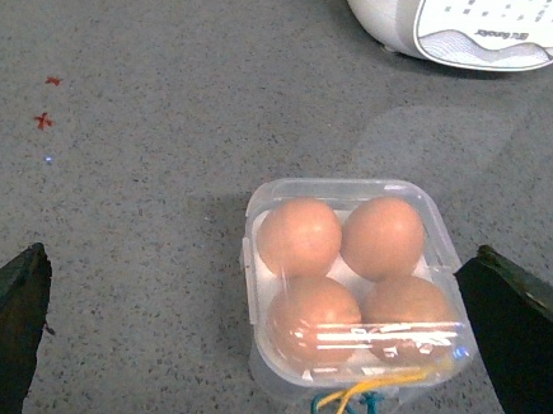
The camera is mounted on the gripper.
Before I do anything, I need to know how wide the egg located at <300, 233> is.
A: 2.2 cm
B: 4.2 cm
B: 4.2 cm
